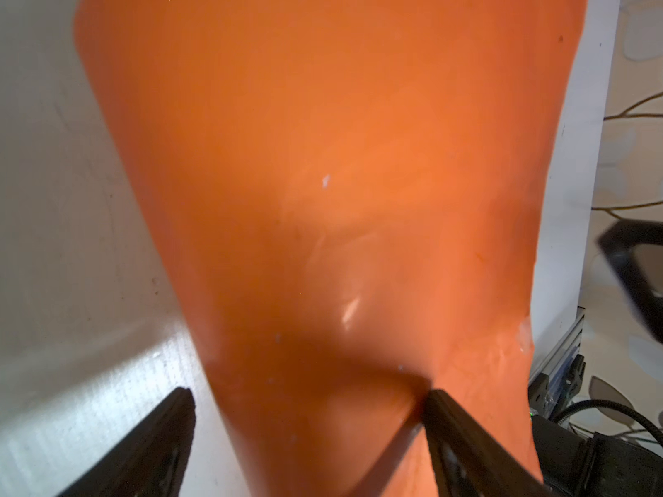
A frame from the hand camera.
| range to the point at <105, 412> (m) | 0.10 |
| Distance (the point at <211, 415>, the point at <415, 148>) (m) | 0.14 |
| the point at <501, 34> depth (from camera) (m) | 0.07 |
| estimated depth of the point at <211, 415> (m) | 0.13 |
